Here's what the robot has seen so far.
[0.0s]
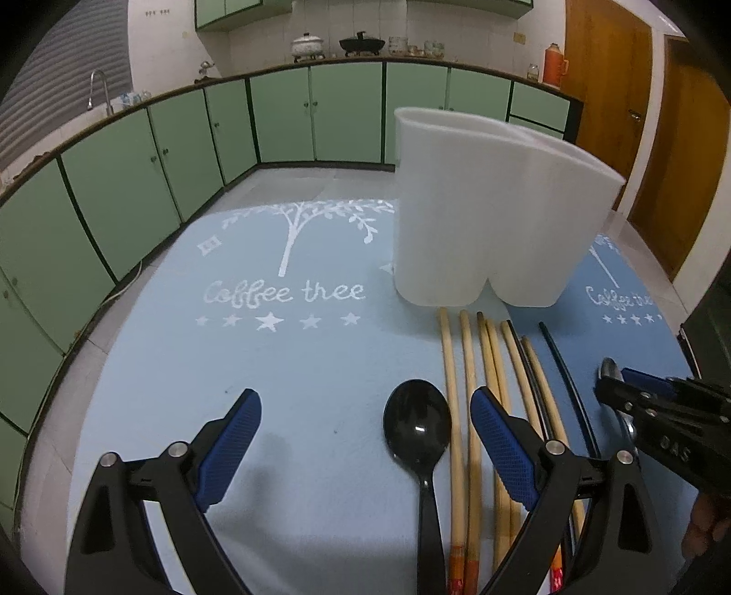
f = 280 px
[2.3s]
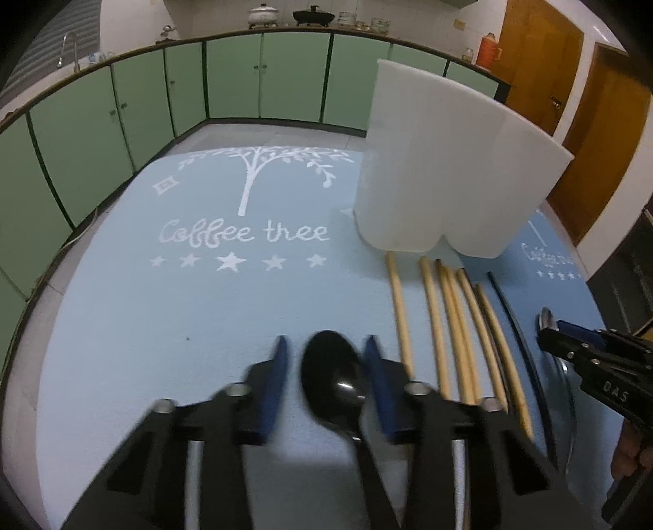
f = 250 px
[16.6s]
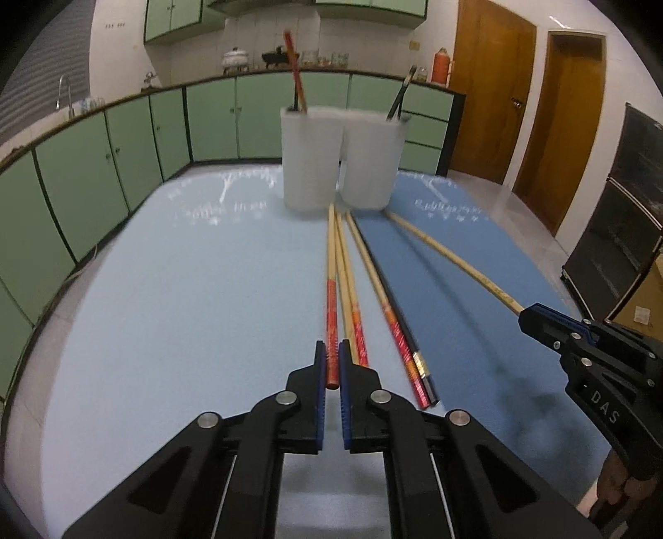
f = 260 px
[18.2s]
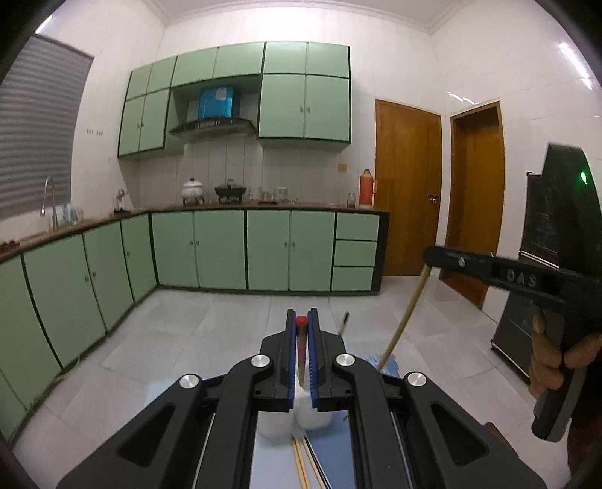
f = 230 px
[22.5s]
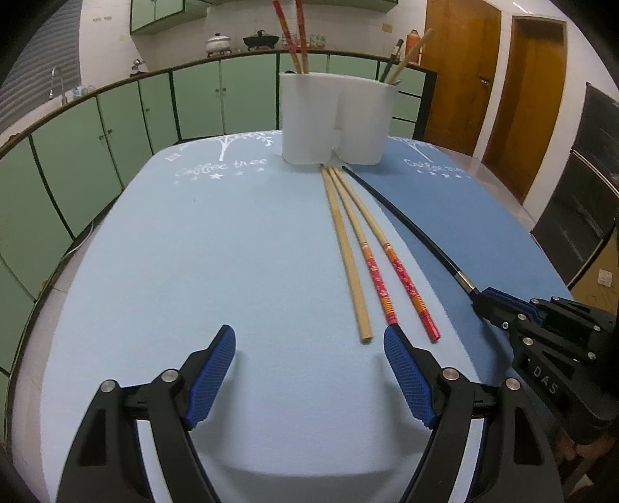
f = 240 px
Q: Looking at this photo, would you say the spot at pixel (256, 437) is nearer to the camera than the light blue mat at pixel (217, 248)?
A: yes
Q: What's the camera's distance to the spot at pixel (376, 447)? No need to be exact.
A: That's 94 millimeters.
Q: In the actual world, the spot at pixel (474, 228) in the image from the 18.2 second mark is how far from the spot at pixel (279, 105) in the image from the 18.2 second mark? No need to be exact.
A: Around 2339 millimeters.
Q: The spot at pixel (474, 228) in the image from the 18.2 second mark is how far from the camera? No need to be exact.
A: The depth is 2016 millimeters.
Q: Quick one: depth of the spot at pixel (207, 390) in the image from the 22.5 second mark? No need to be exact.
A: That's 74 millimeters.
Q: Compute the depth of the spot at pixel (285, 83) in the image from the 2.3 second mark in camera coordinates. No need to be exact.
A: About 1314 millimeters from the camera.
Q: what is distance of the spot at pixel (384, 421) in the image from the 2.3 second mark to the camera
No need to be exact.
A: Somewhere near 72 millimeters.
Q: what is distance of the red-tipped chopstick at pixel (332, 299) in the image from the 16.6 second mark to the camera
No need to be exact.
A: About 197 millimeters from the camera.
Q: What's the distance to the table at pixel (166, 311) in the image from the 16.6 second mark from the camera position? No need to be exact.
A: The camera is 185 millimeters from the table at pixel (166, 311) in the image from the 16.6 second mark.
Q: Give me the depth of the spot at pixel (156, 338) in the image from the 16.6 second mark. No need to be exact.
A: I'd estimate 165 millimeters.
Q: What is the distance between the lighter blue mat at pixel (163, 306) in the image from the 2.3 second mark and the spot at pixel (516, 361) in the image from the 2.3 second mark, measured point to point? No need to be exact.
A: 240 millimeters or so.
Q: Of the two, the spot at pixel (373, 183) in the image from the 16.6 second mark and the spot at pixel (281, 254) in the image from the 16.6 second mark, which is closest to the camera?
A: the spot at pixel (281, 254) in the image from the 16.6 second mark
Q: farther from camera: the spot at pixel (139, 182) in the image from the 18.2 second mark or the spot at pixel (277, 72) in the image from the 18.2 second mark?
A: The spot at pixel (139, 182) in the image from the 18.2 second mark is further.
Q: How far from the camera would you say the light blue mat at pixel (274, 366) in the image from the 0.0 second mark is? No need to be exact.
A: 163 millimeters from the camera.
